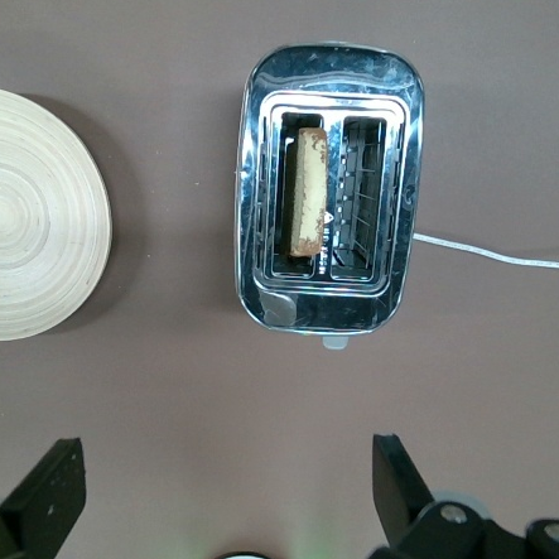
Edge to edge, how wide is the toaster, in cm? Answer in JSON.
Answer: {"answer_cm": 15.5}
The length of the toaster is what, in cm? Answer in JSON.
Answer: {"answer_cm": 24.5}
